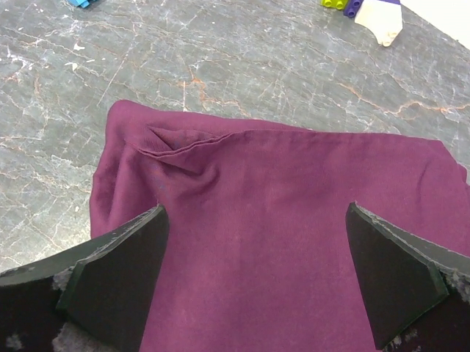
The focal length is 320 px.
1. In the approach direction, what's the distance between the fingertips and the purple cloth at column 255, row 182?
About 7.8 cm, forward only.
